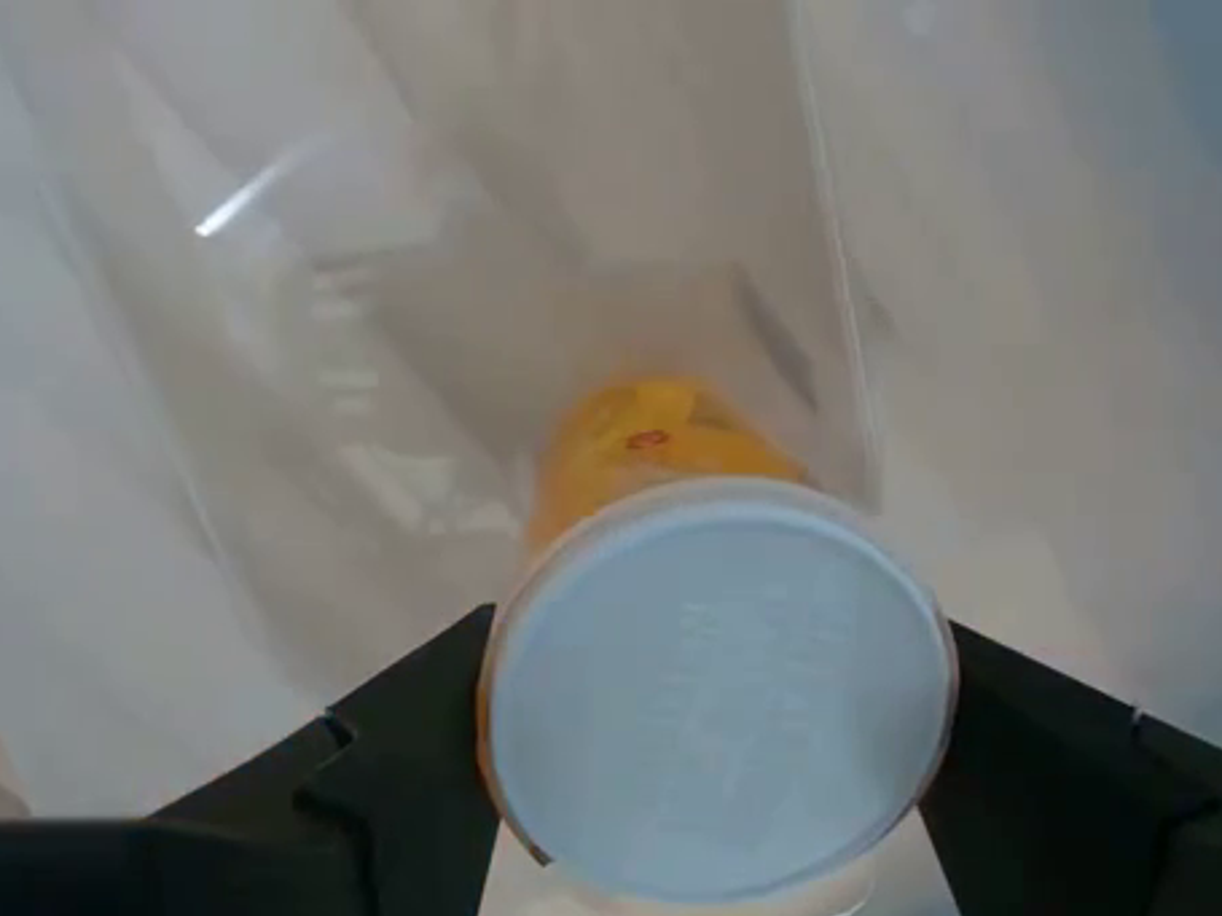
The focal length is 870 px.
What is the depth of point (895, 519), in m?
0.170
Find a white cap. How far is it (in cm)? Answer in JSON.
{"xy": [723, 675], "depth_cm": 7.9}
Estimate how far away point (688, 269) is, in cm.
15.0
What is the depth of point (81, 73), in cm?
12.9
